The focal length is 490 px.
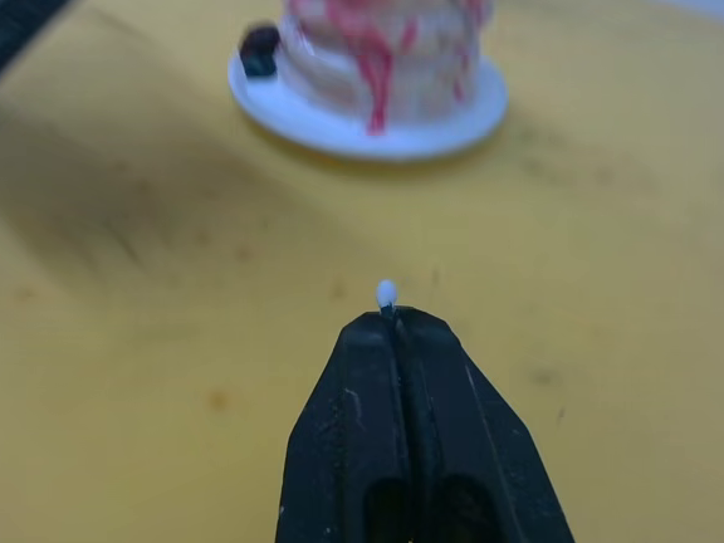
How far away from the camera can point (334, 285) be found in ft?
0.507

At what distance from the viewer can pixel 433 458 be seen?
0.201 feet

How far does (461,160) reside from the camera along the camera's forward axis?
21.0 centimetres

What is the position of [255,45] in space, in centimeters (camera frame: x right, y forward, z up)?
(-4.6, 21.3, 9.8)

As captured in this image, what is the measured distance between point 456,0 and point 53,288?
161 millimetres

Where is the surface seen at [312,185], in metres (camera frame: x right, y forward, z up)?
(-0.019, 0.187, 0.032)

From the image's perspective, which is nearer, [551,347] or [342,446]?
[342,446]

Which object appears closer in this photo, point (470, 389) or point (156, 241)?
point (470, 389)

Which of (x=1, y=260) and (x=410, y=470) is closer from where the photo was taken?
(x=410, y=470)

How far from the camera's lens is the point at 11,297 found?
0.453ft

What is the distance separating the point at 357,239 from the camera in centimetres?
17.0

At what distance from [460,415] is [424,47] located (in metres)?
0.149

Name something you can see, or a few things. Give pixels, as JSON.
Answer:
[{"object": "match", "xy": [386, 293]}]

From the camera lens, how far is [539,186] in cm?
20.3

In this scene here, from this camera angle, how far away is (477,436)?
0.208 ft

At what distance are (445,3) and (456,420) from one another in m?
0.154

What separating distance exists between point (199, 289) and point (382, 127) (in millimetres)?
94

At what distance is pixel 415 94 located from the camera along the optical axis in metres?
0.188
